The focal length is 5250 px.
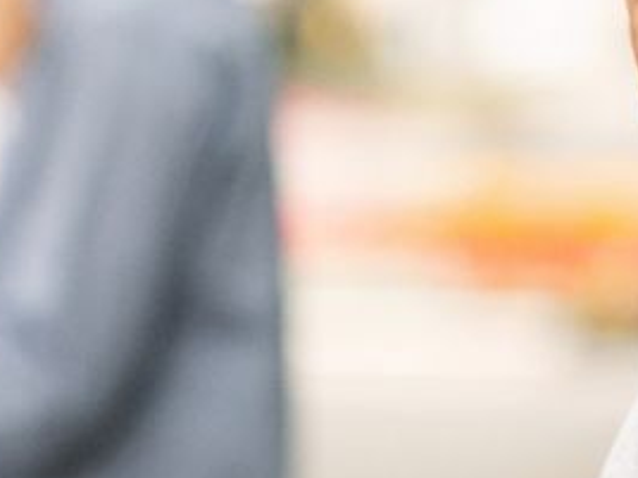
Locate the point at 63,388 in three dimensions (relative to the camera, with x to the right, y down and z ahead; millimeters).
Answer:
(-307, 180, 6300)

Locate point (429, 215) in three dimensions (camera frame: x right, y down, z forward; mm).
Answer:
(862, -185, 40861)

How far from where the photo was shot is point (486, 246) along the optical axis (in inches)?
1518

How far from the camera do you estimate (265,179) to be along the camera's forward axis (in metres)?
6.84

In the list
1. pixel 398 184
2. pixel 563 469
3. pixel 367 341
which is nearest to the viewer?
pixel 563 469

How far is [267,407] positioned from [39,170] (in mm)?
472

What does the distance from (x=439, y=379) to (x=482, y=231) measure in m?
10.1

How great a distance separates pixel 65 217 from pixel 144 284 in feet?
0.41

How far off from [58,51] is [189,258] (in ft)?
1.02

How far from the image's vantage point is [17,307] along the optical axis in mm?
6393

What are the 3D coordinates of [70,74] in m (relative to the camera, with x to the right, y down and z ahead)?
(-0.31, -0.21, 6.57)

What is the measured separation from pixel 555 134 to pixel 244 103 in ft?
138

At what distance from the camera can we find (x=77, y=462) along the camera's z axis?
652 centimetres

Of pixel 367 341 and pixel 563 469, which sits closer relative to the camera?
pixel 563 469

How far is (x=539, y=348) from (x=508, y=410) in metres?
6.04

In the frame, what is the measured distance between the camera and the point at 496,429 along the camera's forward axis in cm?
2475

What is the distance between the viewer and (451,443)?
24.0 metres

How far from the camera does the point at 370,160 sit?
6416cm

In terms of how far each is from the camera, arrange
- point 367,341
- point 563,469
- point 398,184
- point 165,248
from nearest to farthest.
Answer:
point 165,248 < point 563,469 < point 367,341 < point 398,184

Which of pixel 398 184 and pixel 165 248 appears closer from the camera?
pixel 165 248

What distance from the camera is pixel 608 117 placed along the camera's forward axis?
51312mm

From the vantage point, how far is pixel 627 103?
195 feet
